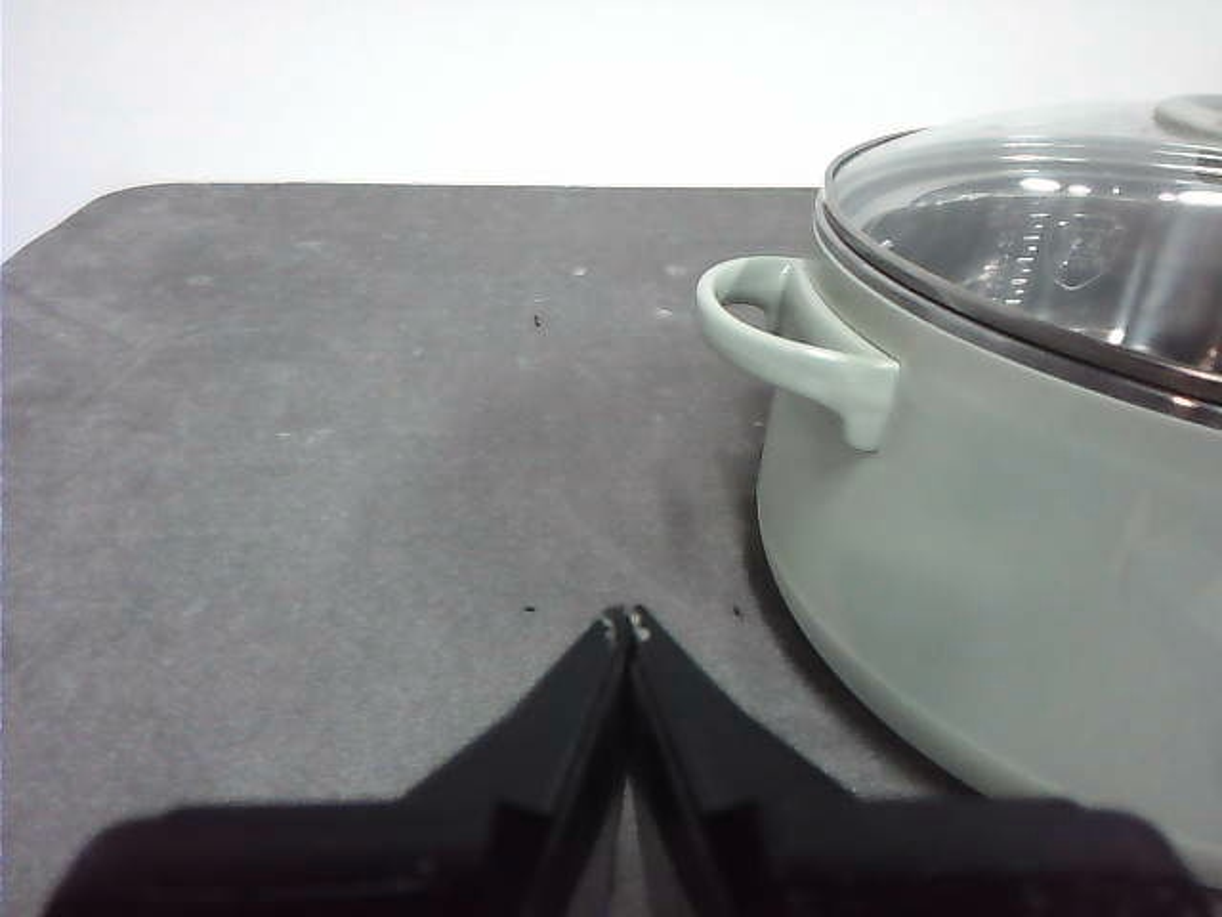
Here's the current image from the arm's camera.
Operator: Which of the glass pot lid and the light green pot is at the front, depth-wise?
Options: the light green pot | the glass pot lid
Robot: the light green pot
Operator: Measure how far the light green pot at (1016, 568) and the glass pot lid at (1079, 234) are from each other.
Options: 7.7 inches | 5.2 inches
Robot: 7.7 inches
